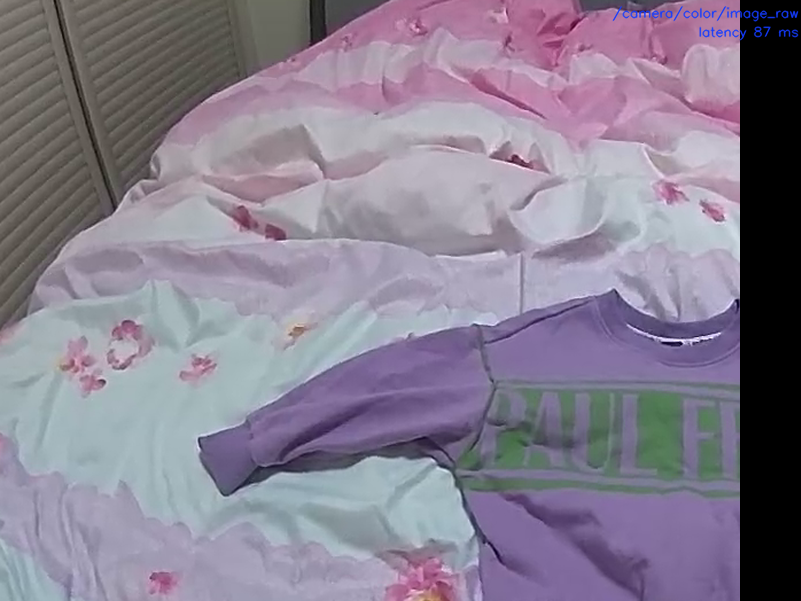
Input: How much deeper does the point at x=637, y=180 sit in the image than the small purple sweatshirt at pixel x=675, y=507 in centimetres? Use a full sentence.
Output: Subtracting the depth of the small purple sweatshirt at pixel x=675, y=507 from that of the point at x=637, y=180 gives 25.2 centimetres.
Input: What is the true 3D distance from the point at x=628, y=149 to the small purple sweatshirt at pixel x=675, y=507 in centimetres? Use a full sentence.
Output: The vector from the point at x=628, y=149 to the small purple sweatshirt at pixel x=675, y=507 has a length of 55.6 centimetres.
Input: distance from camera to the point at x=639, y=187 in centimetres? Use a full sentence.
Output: In camera coordinates, the point at x=639, y=187 has a depth of 73.9 centimetres.
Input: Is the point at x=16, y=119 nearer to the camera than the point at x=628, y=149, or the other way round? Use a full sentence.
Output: Depth-wise, of the point at x=628, y=149 and the point at x=16, y=119, the nearer is the point at x=628, y=149.
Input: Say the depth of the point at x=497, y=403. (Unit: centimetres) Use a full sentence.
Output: The distance between the lens and the point at x=497, y=403 is 59.8 centimetres.
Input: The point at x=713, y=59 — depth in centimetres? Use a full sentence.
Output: The point at x=713, y=59 has a depth from the camera of 105.9 centimetres.
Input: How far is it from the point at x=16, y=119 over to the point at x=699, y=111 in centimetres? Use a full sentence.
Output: From the point at x=16, y=119 to the point at x=699, y=111 it is 147.5 centimetres.
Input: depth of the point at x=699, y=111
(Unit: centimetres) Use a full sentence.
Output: Looking through the camera, the point at x=699, y=111 is about 104.7 centimetres away.
